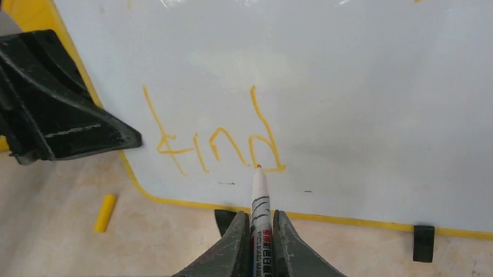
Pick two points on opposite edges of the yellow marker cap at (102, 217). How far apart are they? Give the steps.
Physical size: about 4.1 cm
Edges: (98, 231), (111, 195)
Size in the image = sqrt((111 - 98)^2 + (231 - 195)^2) = 38 px
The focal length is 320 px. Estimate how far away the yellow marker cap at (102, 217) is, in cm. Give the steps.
Depth = focal length * physical size / size in the image = 320 * 4.1 / 38 = 34.5 cm
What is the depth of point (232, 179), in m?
0.258
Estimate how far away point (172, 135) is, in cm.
25.4
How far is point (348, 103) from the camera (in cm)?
19.0
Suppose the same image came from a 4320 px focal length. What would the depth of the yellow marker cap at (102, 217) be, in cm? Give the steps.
Depth = focal length * physical size / size in the image = 4320 * 4.1 / 38 = 466.1 cm
